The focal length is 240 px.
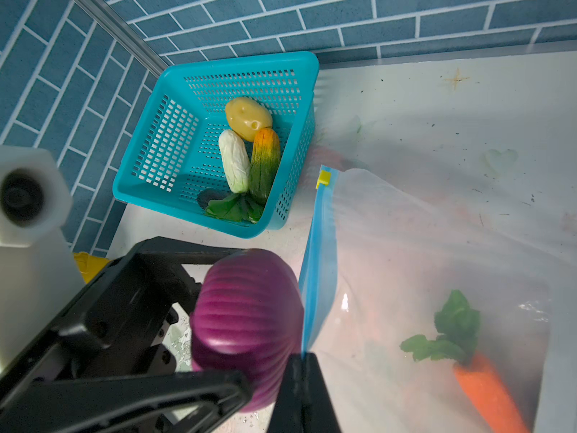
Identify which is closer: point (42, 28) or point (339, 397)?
point (339, 397)

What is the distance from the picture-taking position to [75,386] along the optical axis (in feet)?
0.278

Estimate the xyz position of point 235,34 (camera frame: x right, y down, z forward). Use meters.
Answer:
(-0.106, -0.346, 0.519)

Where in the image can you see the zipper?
(318, 244)

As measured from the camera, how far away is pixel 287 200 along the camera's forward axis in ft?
1.256

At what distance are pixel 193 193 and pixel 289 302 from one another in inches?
18.54

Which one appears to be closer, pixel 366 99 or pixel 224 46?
pixel 366 99

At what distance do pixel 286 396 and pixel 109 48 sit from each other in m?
0.783

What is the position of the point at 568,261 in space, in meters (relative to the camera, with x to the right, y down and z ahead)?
(0.307, 0.046, 0.250)

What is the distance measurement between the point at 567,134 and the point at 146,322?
47.1cm

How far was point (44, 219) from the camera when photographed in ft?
0.315

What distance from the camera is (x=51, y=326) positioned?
112 millimetres

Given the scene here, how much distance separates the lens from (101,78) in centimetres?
59.3

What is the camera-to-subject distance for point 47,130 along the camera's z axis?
528mm

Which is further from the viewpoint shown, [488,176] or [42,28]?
[42,28]

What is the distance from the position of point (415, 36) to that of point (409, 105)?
0.373 feet

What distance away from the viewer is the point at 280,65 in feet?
1.256

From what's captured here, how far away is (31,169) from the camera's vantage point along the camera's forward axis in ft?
0.302
